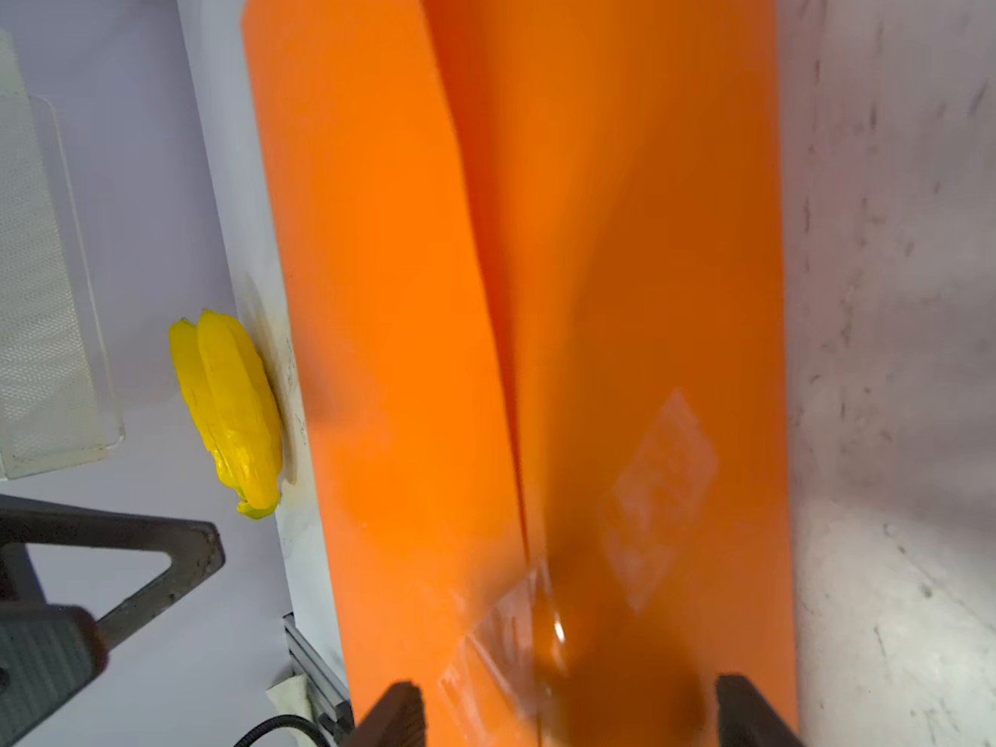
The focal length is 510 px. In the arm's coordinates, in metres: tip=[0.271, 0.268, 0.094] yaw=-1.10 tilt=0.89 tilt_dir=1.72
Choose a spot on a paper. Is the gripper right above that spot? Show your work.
Paper: at (555, 249)
Going straight down, the gripper lands at: (556, 704)
Error right in the image: about -0.005 m
Error up in the image: about 0.077 m
Image right, in the arm's axes = (cos(yaw), sin(yaw)) = (cos(-1.10), sin(-1.10)) = (0.454, -0.891)
Image up, in the arm's axes = (-sin(yaw), cos(yaw)) = (0.891, 0.454)
Move = error right * image right + error up * image up = -0.005 * (0.454, -0.891) + 0.077 * (0.891, 0.454) = (0.066, 0.039) m
Target = tip + move = (0.271, 0.268) + (0.066, 0.039) = (0.337, 0.307) m
Length of the move = sqrt(0.066^2 + 0.039^2) = 0.077 m
Lined up (within 0.02 m)? 0.077 >= 0.02, so no
